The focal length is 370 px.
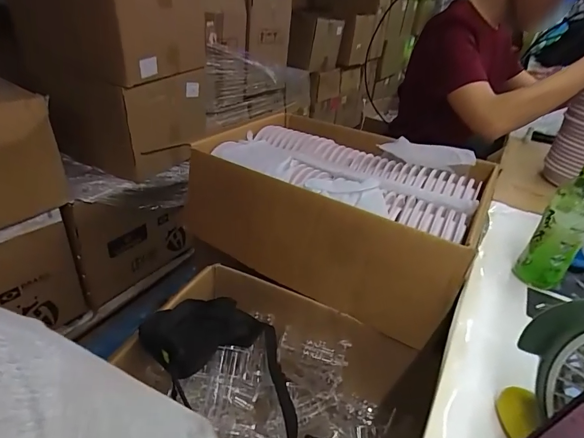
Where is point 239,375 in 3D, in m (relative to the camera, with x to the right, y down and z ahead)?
(-0.102, 0.299, 0.706)

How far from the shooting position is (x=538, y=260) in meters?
0.607

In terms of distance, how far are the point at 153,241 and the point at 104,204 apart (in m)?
0.339

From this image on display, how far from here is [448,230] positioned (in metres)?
0.719

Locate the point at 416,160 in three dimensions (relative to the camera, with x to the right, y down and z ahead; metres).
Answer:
(0.284, -0.136, 0.892)

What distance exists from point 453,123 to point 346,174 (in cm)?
46.1

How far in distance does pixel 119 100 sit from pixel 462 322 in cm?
137.7

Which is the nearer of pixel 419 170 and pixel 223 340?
pixel 223 340

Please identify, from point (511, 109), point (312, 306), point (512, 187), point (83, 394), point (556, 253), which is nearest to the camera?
point (83, 394)

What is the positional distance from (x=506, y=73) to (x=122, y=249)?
53.76 inches

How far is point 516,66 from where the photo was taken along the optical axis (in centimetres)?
112.4

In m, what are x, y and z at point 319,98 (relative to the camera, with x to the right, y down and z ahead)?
(0.165, -0.764, 2.396)

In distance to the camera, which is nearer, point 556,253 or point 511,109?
point 556,253

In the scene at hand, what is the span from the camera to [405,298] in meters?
0.640

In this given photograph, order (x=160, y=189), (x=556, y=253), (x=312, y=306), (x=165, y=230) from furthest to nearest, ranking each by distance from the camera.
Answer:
(x=165, y=230) > (x=160, y=189) > (x=312, y=306) > (x=556, y=253)

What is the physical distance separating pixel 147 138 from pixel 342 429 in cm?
149.4

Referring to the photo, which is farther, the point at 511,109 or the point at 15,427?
the point at 511,109

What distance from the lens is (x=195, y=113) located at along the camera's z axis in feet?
4.761

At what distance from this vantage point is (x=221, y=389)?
67.4cm

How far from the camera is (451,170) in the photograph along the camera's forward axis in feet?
2.866

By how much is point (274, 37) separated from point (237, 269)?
4.116 ft

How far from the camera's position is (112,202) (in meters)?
1.162

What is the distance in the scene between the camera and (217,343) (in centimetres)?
65.5
